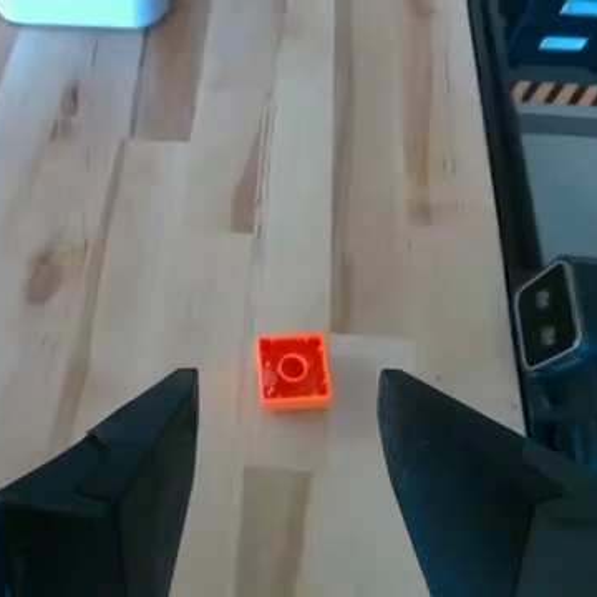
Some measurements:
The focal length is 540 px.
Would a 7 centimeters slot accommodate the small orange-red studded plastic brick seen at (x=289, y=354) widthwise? Yes
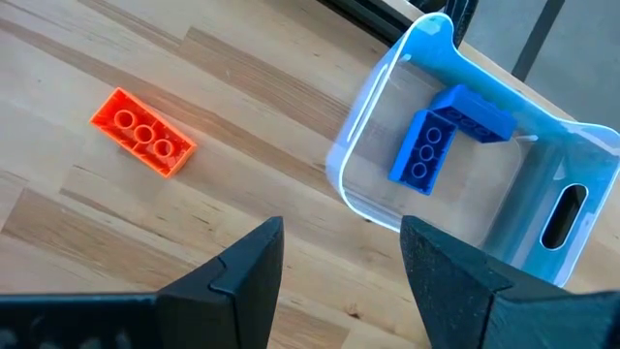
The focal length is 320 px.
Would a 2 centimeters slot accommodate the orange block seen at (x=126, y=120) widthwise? No
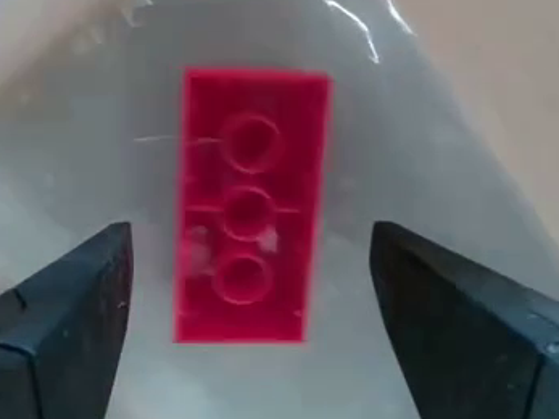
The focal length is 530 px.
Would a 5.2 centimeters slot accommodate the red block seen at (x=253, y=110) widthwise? Yes
